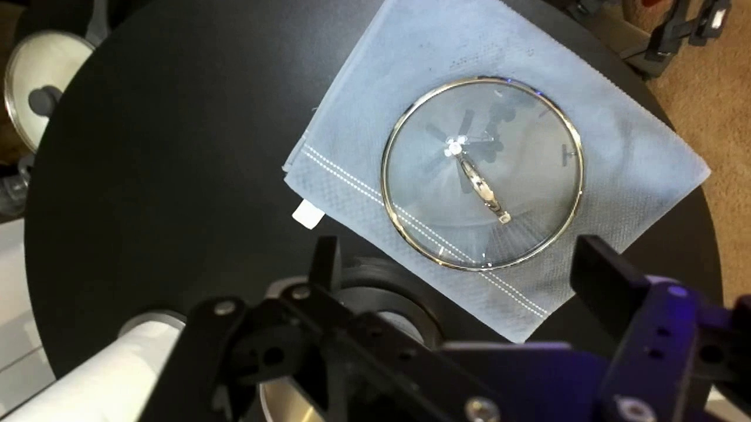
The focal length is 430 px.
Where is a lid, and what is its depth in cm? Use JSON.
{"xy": [504, 170], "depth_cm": 54.0}
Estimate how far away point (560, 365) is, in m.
0.091
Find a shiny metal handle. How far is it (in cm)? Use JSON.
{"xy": [481, 186], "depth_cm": 48.1}
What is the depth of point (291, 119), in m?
0.575
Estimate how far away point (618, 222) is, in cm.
52.9
